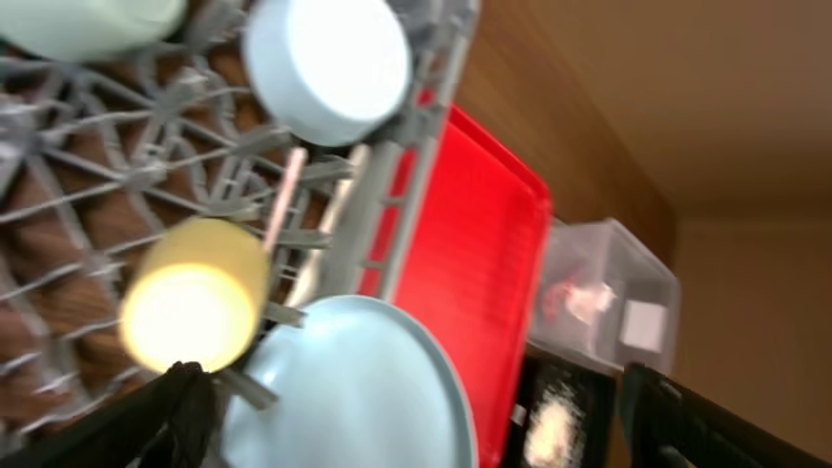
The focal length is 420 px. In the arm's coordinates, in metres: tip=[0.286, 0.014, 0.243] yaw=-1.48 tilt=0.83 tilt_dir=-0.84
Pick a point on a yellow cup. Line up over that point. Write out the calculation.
Yellow cup: pixel (191, 306)
Going straight down, the gripper lands at: (220, 304)
Error right in the picture ≈ -0.012 m
Error up in the picture ≈ 0.000 m
Picture right, in the arm's axes = (cos(yaw), sin(yaw)) = (cos(-1.48), sin(-1.48)) = (0.091, -0.996)
Picture up, in the arm's axes = (-sin(yaw), cos(yaw)) = (0.996, 0.091)
Move = error right × picture right + error up × picture up = -0.012 × (0.091, -0.996) + 0.000 × (0.996, 0.091) = (-0.001, 0.012) m
New position = tip + move = (0.286, 0.014) + (-0.001, 0.012) = (0.285, 0.026) m
Length of the move = √((-0.001)² + 0.012²) = 0.012 m
Lined up to begin with (within 0.02 m)? 0.012 < 0.02, so yes
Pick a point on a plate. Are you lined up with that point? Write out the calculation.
Plate: pixel (371, 411)
Going straight down, the gripper lands at: (220, 304)
Error right in the picture ≈ 0.095 m
Error up in the picture ≈ -0.080 m
Picture right, in the arm's axes = (cos(yaw), sin(yaw)) = (cos(-1.48), sin(-1.48)) = (0.091, -0.996)
Picture up, in the arm's axes = (-sin(yaw), cos(yaw)) = (0.996, 0.091)
Move = error right × picture right + error up × picture up = 0.095 × (0.091, -0.996) + (-0.080) × (0.996, 0.091) = (-0.071, -0.102) m
New position = tip + move = (0.286, 0.014) + (-0.071, -0.102) = (0.215, -0.088) m
Length of the move = √((-0.071)² + (-0.102)²) = 0.124 m
Lined up (within 0.02 m)? 0.124 ≥ 0.02, so no
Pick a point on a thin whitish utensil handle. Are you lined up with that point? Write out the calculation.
Thin whitish utensil handle: pixel (299, 154)
Going straight down, the gripper lands at: (220, 304)
Error right in the picture ≈ 0.081 m
Error up in the picture ≈ 0.094 m
Picture right, in the arm's axes = (cos(yaw), sin(yaw)) = (cos(-1.48), sin(-1.48)) = (0.091, -0.996)
Picture up, in the arm's axes = (-sin(yaw), cos(yaw)) = (0.996, 0.091)
Move = error right × picture right + error up × picture up = 0.081 × (0.091, -0.996) + 0.094 × (0.996, 0.091) = (0.101, -0.072) m
New position = tip + move = (0.286, 0.014) + (0.101, -0.072) = (0.387, -0.058) m
Length of the move = √(0.101² + (-0.072)²) = 0.124 m
Lined up (within 0.02 m)? 0.124 ≥ 0.02, so no
